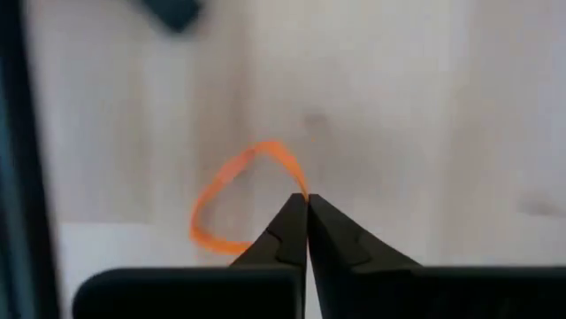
Which is closer: the surface at 162,24, the surface at 442,251? -> surface at 162,24
Do you think the surface at 419,251 or the surface at 299,216 is closer to the camera? -> surface at 299,216
Let me know the depth of the surface at 83,280. I need it in m. Digits only. -> 0.143
